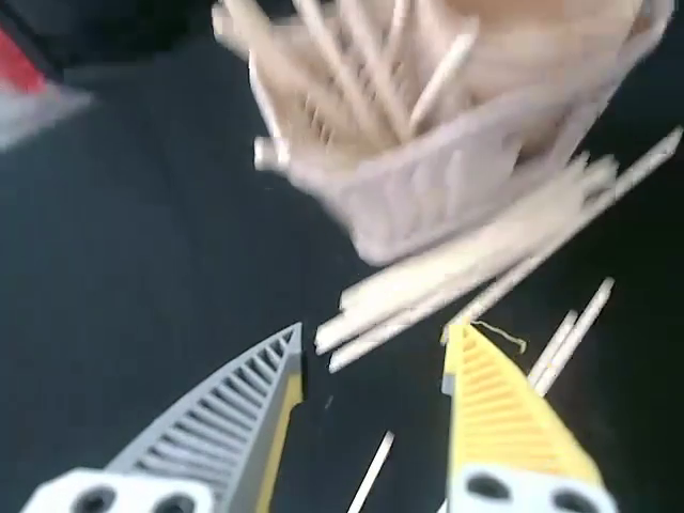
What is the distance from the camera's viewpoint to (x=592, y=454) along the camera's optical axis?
0.281 m

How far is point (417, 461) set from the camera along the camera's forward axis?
0.989ft

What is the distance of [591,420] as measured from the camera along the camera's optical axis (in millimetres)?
283

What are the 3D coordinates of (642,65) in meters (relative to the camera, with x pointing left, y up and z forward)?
(-0.199, 0.117, 0.308)

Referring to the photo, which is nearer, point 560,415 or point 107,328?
point 560,415

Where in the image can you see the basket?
[449,150]

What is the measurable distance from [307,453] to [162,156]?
243mm

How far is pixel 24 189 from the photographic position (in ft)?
1.326

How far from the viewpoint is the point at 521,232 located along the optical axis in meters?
0.306

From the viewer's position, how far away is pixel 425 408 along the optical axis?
0.999 ft

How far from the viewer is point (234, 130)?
368 mm

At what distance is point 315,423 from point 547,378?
147 mm

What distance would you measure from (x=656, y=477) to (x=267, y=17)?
1.335 feet

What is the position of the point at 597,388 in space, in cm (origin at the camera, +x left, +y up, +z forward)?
(-15.6, -8.1, 28.5)

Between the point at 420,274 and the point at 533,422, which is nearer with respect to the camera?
the point at 533,422

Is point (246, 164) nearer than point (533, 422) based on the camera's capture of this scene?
No

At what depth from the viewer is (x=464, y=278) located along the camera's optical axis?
311 millimetres

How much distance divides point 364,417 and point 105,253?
0.231 meters
